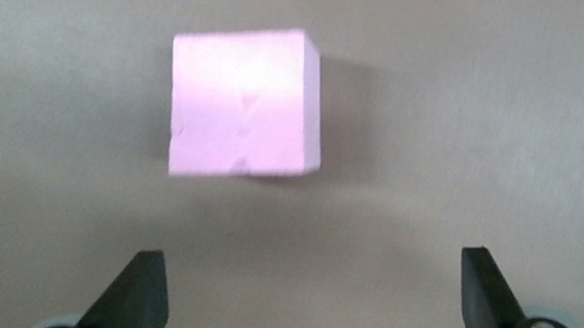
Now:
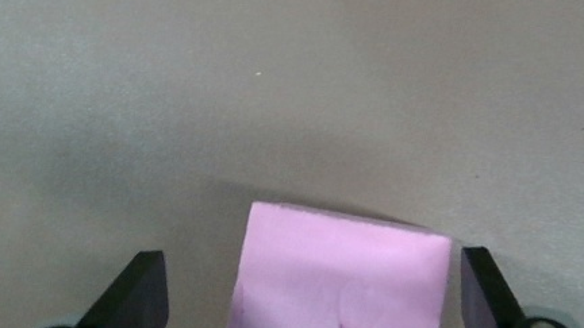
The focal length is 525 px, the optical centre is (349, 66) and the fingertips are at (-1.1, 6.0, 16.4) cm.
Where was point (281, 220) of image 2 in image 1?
[193, 45]
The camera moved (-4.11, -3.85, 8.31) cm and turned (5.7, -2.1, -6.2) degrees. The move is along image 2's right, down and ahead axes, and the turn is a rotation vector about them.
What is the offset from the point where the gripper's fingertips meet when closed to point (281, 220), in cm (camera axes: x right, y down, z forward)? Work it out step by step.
In image 1: (193, 45)
Lens distortion: small
With the camera's turn undone = (193, 45) rotated by (-5.7, 2.1, 6.2) degrees = (214, 82)
Parallax in y = 82 - 220 = -138 px
Pixels from centre = 82 - 66 = 16 px
Depth = (focal length * move down - pixels from centre * move ahead) / parallax = (525 * (-3.85) - 16 * 8.31) / (-138) = (-2021.25 - 132.96) / (-138) = -2154.21 / (-138) = 15.6 cm
Right of the camera = (x - centre x) * depth / focal length = (281 - 349) * 15.6 / 525 = -2.0 cm
Down from the camera = (y - centre y) * depth / focal length = (220 - 66) * 15.6 / 525 = 4.6 cm
Offset = (right, down, depth) - fingertips = (-2.0, 4.6, 15.6) - (-1.1, 6.0, 16.4) = (-0.9, -1.4, -0.8) cm
Between the fingers? maybe
